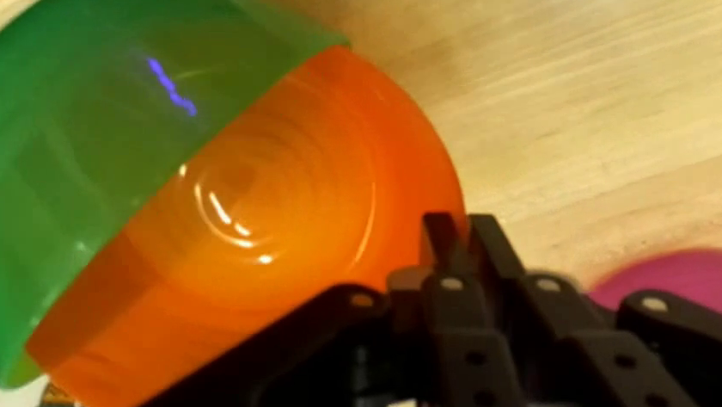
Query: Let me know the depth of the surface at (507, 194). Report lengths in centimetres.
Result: 26.4cm.
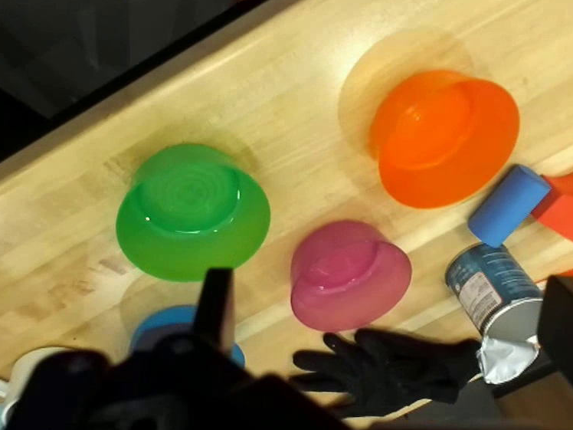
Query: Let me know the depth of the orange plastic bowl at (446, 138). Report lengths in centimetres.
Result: 49.3cm.
